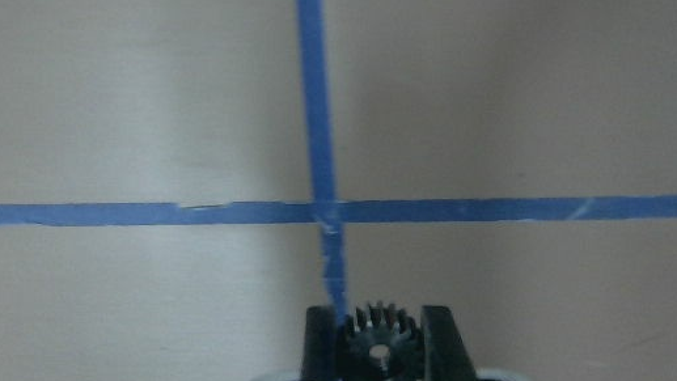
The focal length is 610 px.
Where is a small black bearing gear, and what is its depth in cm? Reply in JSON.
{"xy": [381, 341], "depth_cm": 14.1}
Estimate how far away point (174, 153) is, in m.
0.25
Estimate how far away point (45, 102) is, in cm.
25.0
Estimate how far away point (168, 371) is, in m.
0.28
